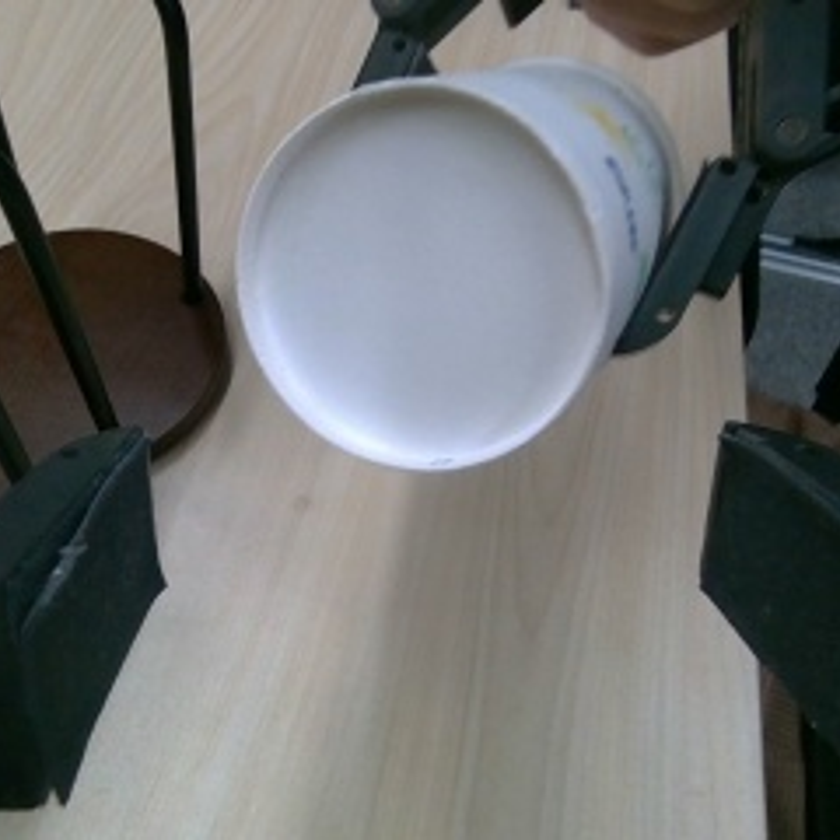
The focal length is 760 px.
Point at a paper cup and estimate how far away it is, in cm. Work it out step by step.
Pixel: (456, 215)
Edges: (435, 79), (490, 456)
Apparent size = √((490 - 435)² + (456 - 79)²) = 381 px
True size ≈ 5.0 cm
Distance = focal length · true size / apparent size = 760 · 5.0 / 381 = 10.0 cm
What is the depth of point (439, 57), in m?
0.401
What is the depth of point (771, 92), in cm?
13.1
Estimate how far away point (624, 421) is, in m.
0.280
